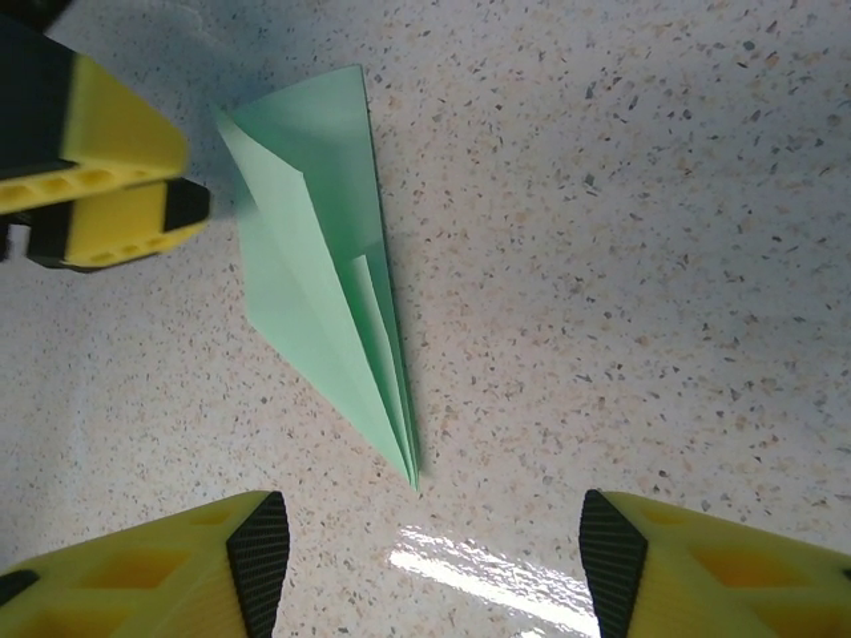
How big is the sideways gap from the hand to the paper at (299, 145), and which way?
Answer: 7 cm left
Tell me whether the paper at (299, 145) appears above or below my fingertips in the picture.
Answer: above
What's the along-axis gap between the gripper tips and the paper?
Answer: 20 cm
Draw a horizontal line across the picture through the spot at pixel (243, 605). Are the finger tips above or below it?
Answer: above
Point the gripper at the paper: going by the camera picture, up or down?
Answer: up
